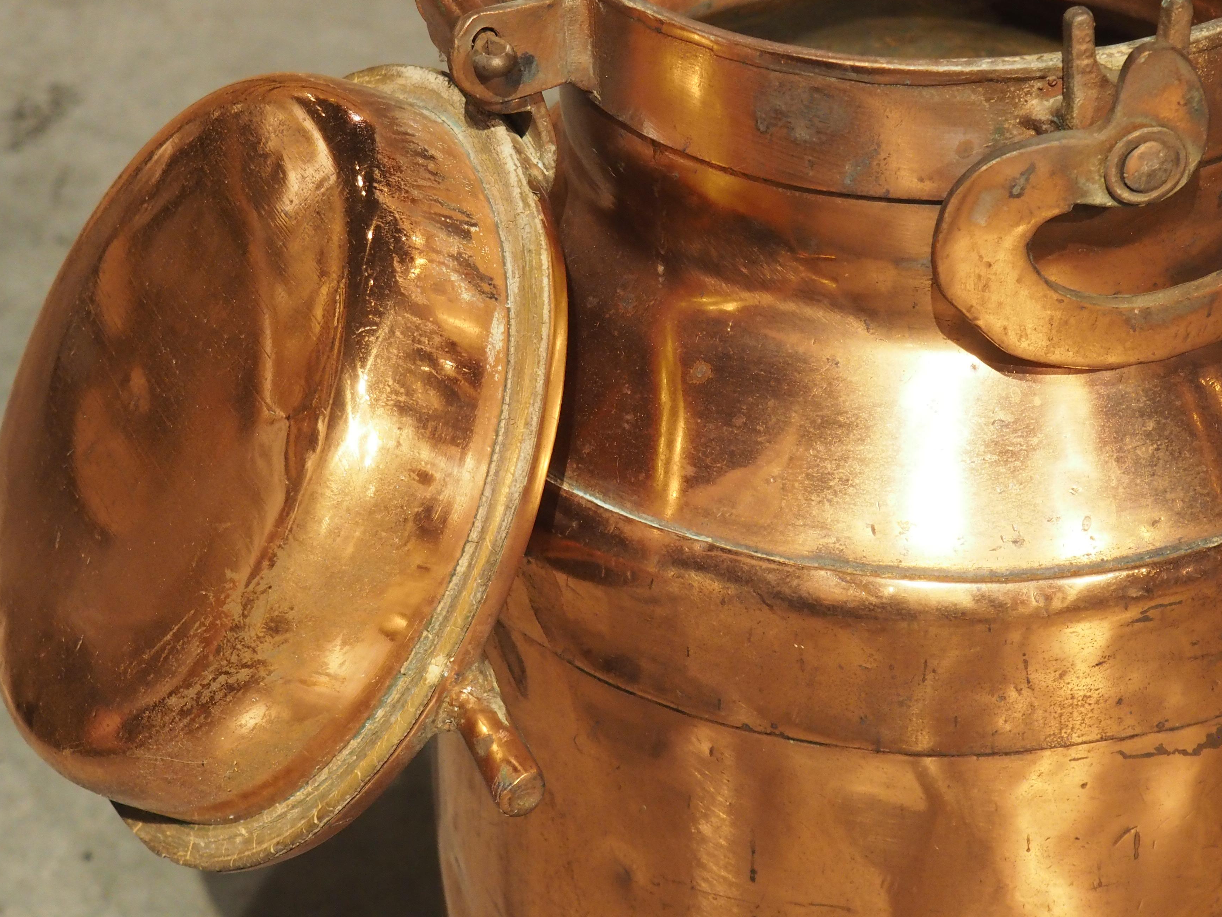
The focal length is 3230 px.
What's the depth to the curved handle located at (x=1206, y=301) (cm)? Roughly is fine.
Depth: 80 centimetres.
How far would I have to move to get from the spot at pixel (x=779, y=269) to the domed lid located at (x=277, y=458) in a straight line (cm)? Roughly is fine.
That's roughly 14 centimetres.
depth from camera for the domed lid located at (x=277, y=458)
In cm, please. Roughly is fine.
Around 81 centimetres.
If I'm looking through this camera, how far away is the spot at pixel (x=523, y=362) (cm)? Roughly is fine.
It's roughly 81 centimetres from the lens.
How far does the curved handle located at (x=1206, y=301) sit from the spot at pixel (x=810, y=242) (cm)? Roughly is fine.
About 10 centimetres.
